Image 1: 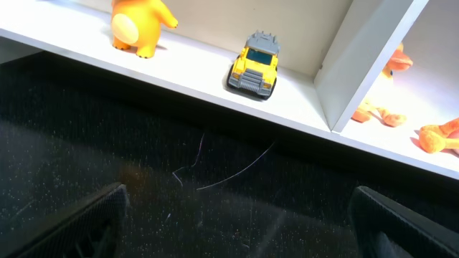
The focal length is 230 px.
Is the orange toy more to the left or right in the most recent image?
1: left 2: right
2
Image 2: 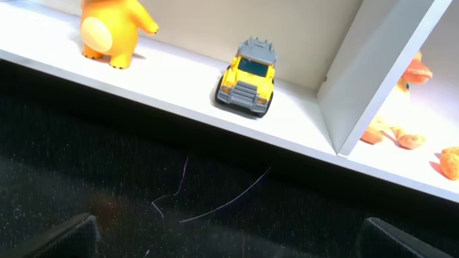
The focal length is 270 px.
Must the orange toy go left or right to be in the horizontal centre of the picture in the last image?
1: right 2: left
1
